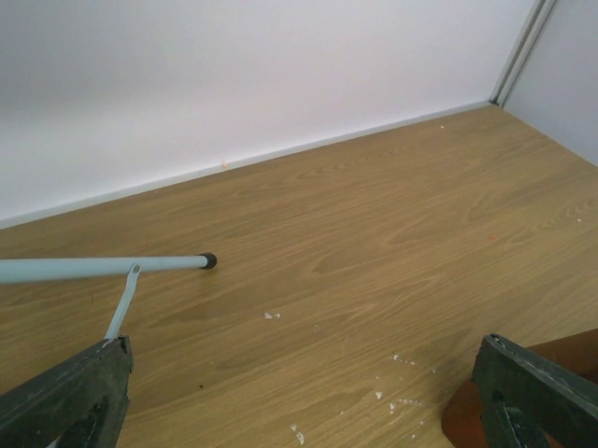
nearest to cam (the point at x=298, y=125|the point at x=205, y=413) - The point at x=205, y=413
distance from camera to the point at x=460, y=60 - 68.7 centimeters
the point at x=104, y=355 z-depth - 8.3 centimeters
